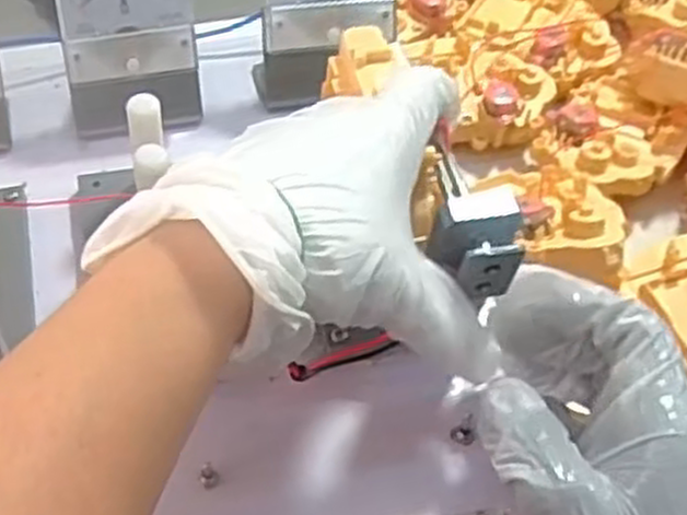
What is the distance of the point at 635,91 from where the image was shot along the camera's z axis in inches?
21.29

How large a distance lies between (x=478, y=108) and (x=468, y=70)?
3.1 cm

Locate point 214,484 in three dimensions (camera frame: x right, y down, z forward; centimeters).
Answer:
(-4.9, 8.8, 32.5)

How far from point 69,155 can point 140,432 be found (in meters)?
0.254

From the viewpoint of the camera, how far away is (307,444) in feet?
1.116

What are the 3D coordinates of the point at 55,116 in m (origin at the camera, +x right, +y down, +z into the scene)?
(-0.150, -0.073, 0.439)

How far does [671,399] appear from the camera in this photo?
0.300 meters

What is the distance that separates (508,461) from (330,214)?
10.2 cm

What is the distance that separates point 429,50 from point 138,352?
15.16 inches

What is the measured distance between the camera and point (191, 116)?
0.440 m

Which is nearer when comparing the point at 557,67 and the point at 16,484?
the point at 16,484

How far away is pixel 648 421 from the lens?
0.295 m

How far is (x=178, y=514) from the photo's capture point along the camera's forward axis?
31.5cm

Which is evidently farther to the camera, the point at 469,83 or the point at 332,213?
the point at 469,83

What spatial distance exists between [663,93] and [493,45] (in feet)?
0.333

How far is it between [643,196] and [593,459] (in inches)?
10.34

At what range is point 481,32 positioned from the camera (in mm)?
573

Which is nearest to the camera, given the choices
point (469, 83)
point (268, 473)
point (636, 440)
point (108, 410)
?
point (108, 410)

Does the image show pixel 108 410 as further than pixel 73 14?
No

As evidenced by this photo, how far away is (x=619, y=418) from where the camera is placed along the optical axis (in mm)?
297

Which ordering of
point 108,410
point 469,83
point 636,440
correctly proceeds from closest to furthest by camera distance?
1. point 108,410
2. point 636,440
3. point 469,83

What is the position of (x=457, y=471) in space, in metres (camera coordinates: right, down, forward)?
(0.043, 0.083, 0.341)

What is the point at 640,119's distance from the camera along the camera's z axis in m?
0.534
